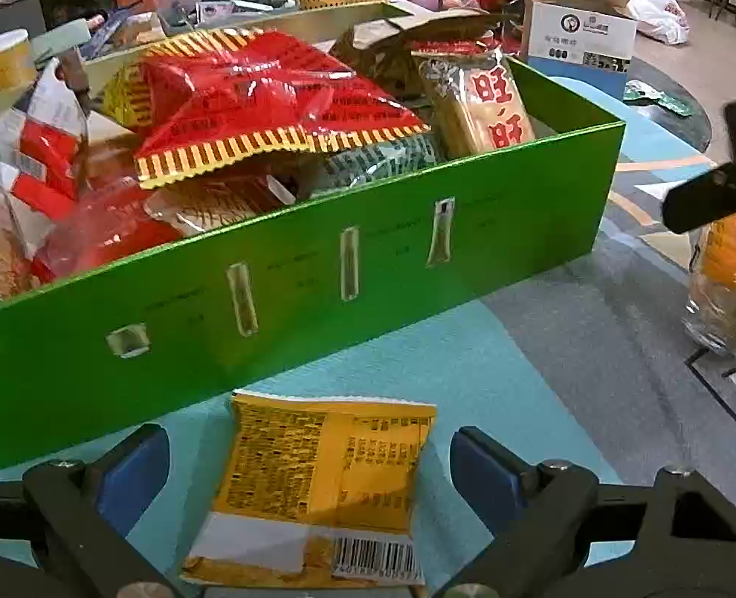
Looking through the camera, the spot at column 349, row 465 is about 0.159 m away.
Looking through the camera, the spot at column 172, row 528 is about 0.156 m away.
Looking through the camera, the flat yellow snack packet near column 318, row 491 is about 0.153 m away.
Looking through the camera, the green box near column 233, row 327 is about 0.177 m away.
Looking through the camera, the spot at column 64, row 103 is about 0.192 m away.
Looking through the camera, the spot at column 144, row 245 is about 0.170 m away.
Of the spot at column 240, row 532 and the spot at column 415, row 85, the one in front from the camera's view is the spot at column 240, row 532.
